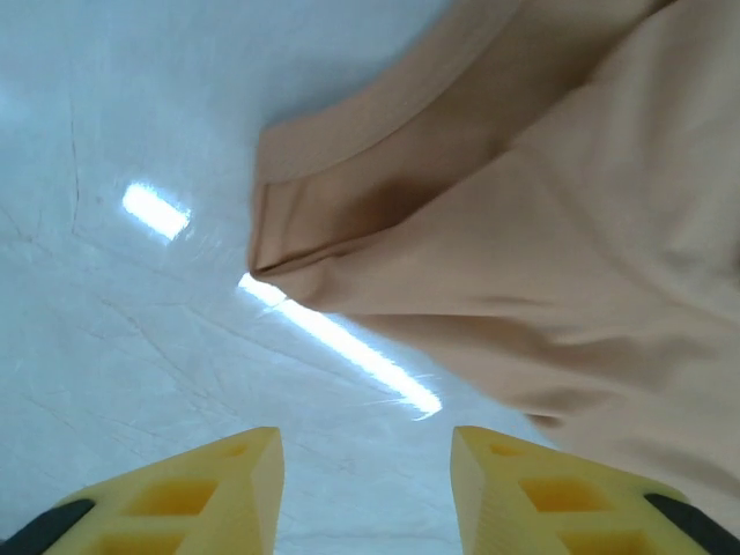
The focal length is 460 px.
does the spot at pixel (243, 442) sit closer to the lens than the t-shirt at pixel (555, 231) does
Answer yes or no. Yes
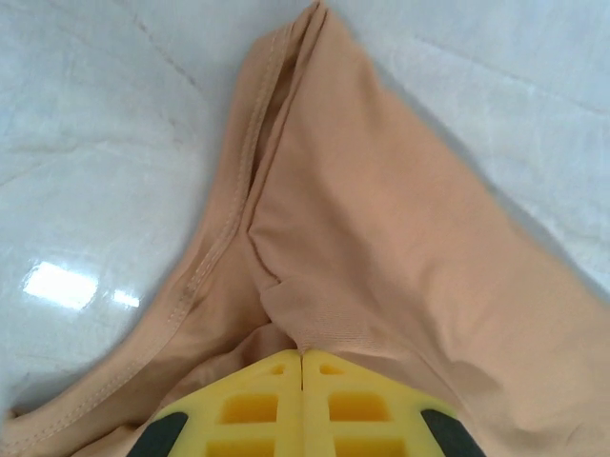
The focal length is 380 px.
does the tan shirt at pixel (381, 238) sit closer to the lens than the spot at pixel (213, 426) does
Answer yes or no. No
